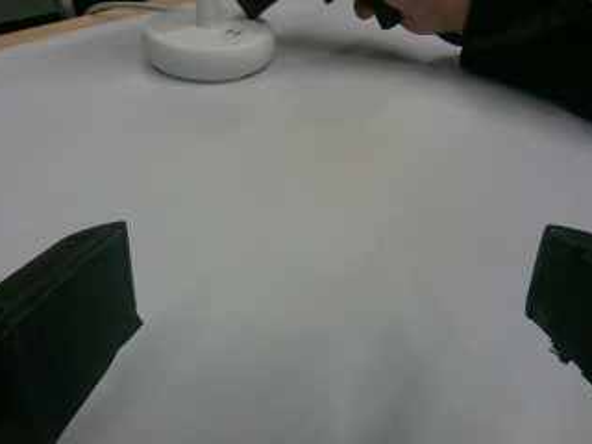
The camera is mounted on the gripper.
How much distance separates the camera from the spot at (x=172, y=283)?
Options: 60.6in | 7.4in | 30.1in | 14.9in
7.4in
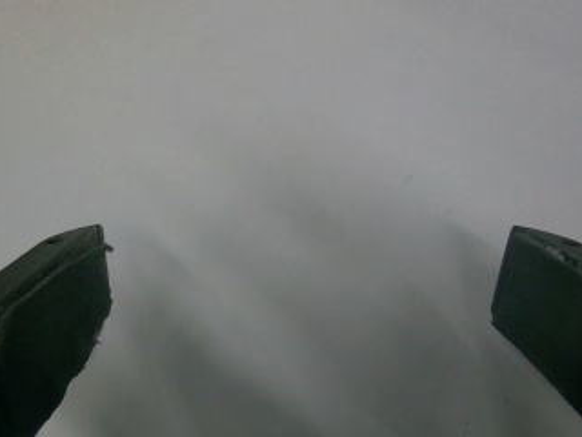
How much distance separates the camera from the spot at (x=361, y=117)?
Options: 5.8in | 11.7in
5.8in
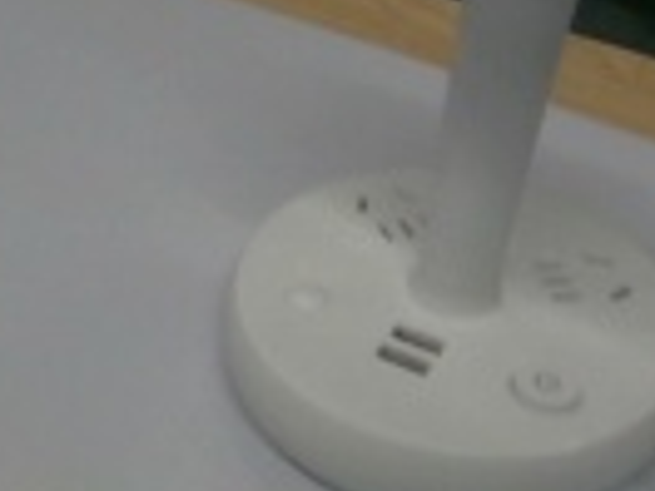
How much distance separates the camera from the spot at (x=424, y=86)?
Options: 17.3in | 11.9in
17.3in
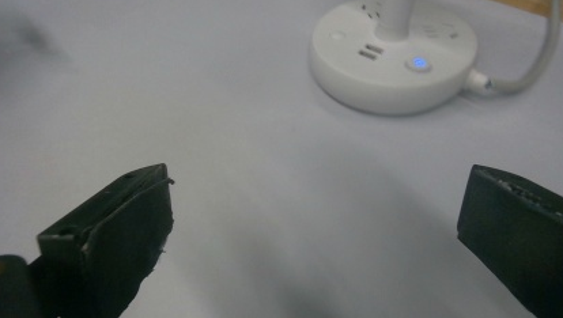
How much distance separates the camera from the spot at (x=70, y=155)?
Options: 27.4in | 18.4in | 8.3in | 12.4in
8.3in
